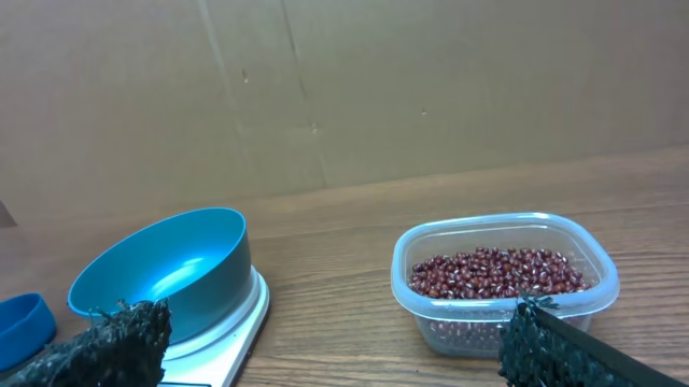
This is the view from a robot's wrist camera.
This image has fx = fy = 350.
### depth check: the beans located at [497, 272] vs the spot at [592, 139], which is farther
The spot at [592, 139]

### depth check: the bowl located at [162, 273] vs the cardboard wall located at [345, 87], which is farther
The cardboard wall

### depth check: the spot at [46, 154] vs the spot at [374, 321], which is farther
The spot at [46, 154]

